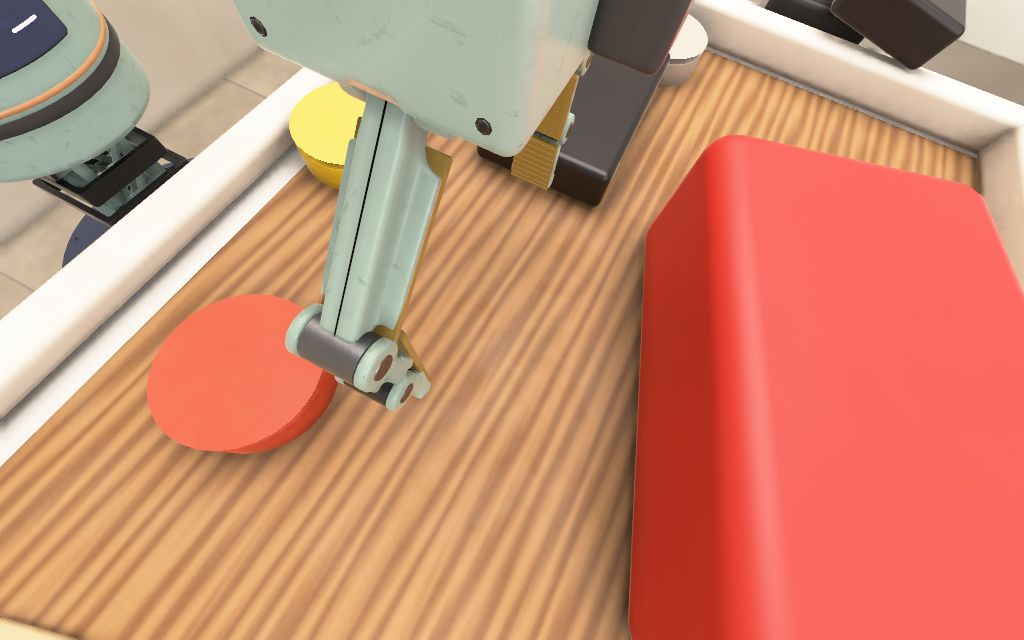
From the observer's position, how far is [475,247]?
350 millimetres

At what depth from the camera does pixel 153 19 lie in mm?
1122

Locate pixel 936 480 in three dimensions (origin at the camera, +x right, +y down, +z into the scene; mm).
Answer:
(197, 74, 173)

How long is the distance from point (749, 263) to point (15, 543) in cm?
47.8

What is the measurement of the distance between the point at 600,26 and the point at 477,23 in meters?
0.05

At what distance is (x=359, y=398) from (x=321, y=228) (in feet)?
0.54

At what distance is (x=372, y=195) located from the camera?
0.11m

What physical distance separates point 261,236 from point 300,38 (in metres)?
0.30

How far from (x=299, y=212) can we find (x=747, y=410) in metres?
0.38

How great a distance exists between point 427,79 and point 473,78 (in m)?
0.01

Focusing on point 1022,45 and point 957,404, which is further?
point 1022,45

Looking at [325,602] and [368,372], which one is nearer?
[368,372]

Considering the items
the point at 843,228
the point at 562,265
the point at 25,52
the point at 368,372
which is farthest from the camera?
the point at 25,52

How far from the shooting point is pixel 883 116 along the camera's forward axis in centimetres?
48.8

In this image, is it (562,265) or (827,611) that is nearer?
(827,611)

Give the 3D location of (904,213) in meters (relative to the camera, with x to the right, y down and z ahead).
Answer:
(0.251, -0.068, 0.239)

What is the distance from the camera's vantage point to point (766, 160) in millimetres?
245

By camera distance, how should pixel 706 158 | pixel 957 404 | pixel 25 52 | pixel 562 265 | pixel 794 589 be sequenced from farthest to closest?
pixel 25 52, pixel 562 265, pixel 706 158, pixel 957 404, pixel 794 589

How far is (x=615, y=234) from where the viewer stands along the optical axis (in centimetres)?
37.2

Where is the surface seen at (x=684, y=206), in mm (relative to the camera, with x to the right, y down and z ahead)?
(129, -85, 279)

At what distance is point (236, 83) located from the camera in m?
1.37

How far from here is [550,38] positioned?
7.3cm

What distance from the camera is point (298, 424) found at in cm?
25.7
